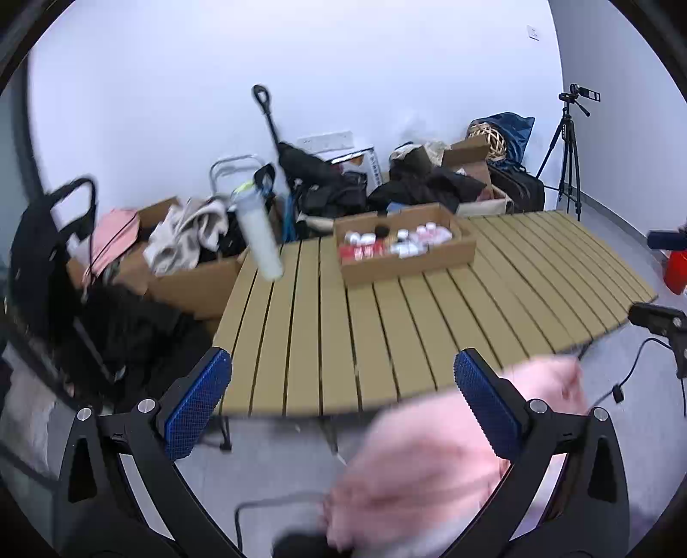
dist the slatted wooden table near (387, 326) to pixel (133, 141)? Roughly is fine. 152 cm
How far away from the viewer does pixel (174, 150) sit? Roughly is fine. 103 cm
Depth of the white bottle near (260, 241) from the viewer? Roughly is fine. 57 cm
